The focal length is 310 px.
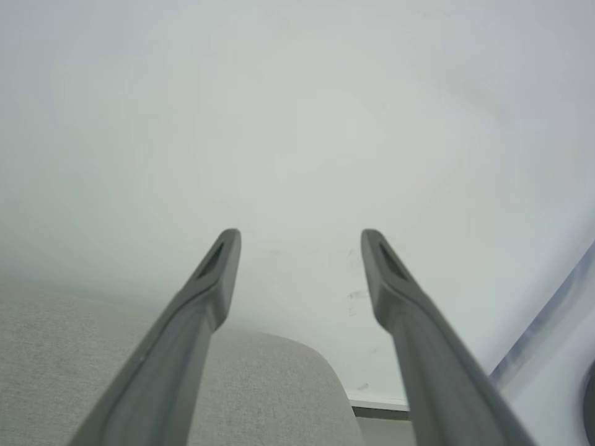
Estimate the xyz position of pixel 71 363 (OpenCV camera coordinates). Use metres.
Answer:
(-0.224, 0.139, 0.293)

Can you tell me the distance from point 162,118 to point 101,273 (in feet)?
0.976

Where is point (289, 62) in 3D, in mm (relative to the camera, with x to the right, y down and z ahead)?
(-13, -234, 438)

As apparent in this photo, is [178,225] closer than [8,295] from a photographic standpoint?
No

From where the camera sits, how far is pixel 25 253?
496mm

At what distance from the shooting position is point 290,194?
1.699ft

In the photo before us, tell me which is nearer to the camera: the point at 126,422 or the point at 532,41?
the point at 126,422

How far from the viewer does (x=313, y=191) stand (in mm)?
519

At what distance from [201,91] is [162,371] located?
0.452 metres

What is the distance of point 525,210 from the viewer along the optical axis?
572 millimetres

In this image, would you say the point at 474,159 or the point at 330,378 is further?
the point at 474,159

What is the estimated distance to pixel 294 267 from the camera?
57.7 centimetres

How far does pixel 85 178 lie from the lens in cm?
46.3

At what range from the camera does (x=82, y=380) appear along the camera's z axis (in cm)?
28.4

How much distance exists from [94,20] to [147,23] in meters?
0.068

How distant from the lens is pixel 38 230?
19.06 inches

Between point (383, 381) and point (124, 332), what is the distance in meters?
0.622

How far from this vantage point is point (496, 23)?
17.16 inches

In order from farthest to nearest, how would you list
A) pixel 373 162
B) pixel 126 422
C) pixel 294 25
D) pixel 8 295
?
1. pixel 373 162
2. pixel 294 25
3. pixel 8 295
4. pixel 126 422

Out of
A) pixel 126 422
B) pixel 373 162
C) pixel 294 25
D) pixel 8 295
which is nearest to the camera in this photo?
pixel 126 422

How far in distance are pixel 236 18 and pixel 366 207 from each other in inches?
13.84

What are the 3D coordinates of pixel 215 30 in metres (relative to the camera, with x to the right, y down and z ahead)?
(-0.113, -0.266, 0.411)

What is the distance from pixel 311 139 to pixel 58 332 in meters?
0.411
